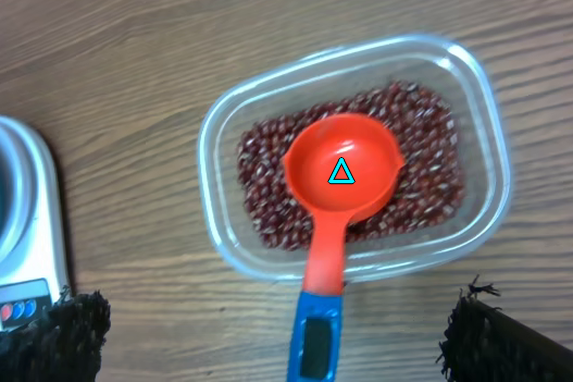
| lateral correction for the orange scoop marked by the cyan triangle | right |
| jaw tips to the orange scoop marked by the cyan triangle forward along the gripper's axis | 13.6 centimeters |
